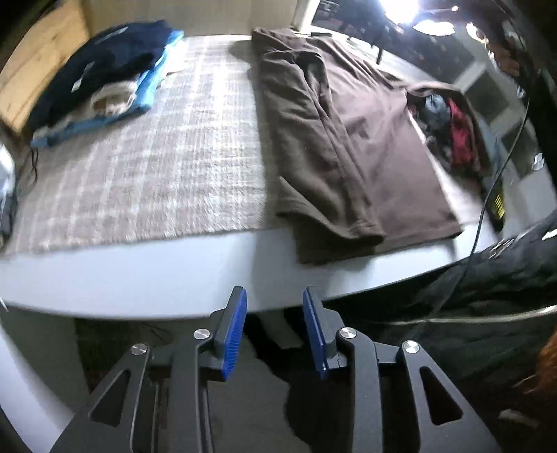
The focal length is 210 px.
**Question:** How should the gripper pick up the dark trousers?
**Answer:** Pinch the fabric gently and lift slowly

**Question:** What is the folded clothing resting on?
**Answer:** A white table with a checked cloth

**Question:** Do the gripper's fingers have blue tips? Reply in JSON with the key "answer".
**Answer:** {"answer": "yes"}

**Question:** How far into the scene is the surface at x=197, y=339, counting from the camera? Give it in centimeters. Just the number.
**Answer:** 7.0

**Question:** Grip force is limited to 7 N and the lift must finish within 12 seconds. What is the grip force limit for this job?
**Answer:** 7 N

